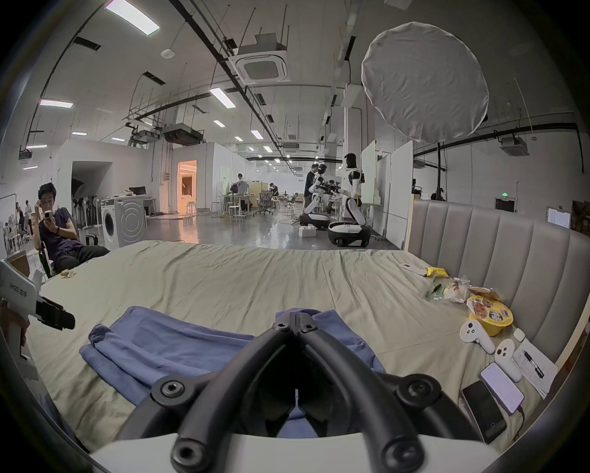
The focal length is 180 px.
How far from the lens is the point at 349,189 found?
8.832ft

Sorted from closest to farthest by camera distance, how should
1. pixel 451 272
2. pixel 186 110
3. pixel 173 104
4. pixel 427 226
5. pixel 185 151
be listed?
pixel 451 272, pixel 427 226, pixel 173 104, pixel 186 110, pixel 185 151

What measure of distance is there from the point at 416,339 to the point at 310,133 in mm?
8140

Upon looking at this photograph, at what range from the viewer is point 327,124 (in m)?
6.304

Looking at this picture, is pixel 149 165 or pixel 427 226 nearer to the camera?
pixel 427 226

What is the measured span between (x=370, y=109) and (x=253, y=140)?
489.6 cm

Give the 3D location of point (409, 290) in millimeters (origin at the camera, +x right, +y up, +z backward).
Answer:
(427, -201, -565)

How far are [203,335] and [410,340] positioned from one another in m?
0.495

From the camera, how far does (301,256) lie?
0.931 metres

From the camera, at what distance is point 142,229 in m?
2.103

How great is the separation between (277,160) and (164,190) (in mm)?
4824

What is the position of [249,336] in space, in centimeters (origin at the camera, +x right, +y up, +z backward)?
(-10.5, -22.9, -36.2)

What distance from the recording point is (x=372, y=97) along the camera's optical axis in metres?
0.904

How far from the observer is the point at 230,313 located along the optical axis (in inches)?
17.41

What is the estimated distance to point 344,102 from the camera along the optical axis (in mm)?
3857

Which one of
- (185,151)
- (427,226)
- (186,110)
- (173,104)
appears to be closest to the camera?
(427,226)

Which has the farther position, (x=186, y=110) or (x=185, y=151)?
(x=185, y=151)

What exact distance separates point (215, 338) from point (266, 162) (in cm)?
738.9

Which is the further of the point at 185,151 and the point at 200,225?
the point at 185,151

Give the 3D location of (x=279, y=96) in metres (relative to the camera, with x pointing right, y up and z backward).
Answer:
(-0.583, 5.248, -5.421)

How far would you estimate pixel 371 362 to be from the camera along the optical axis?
0.925 ft

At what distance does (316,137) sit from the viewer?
22.925 ft

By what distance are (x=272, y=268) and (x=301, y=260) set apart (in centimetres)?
16.7
